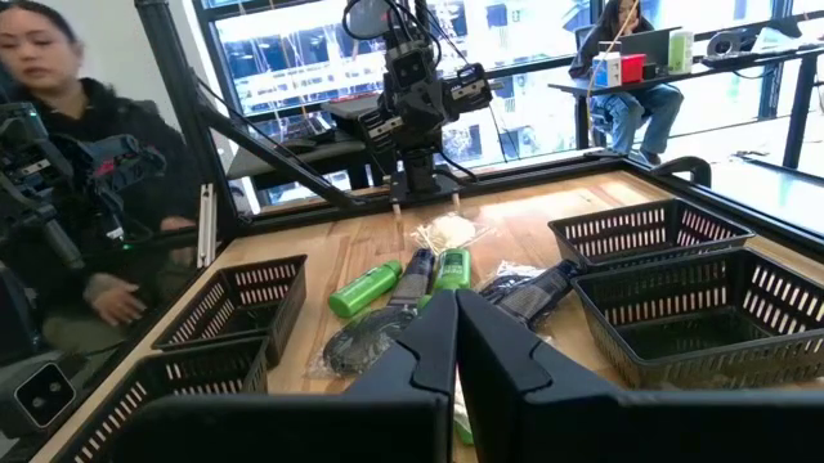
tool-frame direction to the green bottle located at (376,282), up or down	Down
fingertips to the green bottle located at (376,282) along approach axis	33 centimetres
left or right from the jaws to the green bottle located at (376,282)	Left
